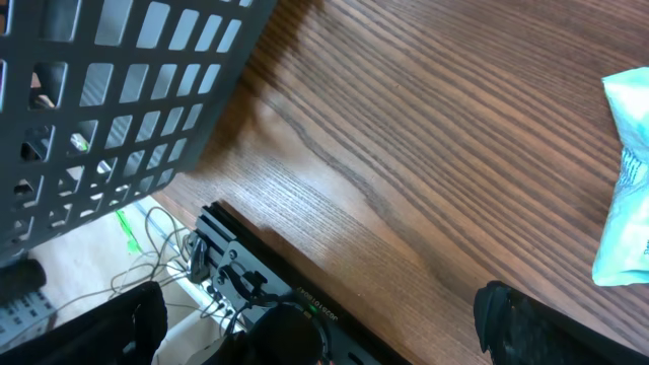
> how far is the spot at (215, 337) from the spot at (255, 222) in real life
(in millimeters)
roughly 1579 millimeters
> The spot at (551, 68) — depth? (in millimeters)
roughly 200 millimeters
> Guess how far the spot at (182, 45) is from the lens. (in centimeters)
roughly 20.9 centimeters
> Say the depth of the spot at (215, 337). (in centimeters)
roughly 164.7 centimeters
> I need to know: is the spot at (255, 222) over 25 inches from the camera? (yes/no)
no
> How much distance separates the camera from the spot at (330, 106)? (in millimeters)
roughly 268 millimeters
